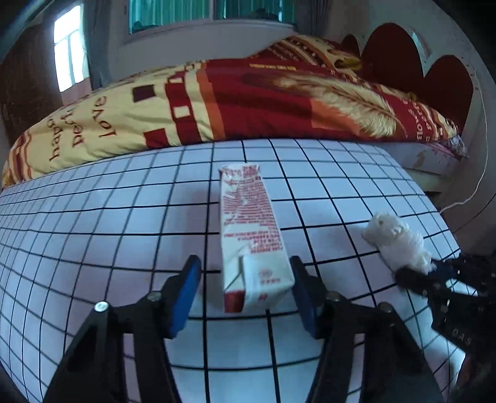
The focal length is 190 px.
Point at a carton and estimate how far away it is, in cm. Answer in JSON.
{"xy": [248, 229], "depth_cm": 10.7}
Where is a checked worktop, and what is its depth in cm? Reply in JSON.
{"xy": [93, 223], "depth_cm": 17.4}
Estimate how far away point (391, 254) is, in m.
0.128
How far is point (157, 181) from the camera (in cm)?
22.4
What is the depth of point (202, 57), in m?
1.199
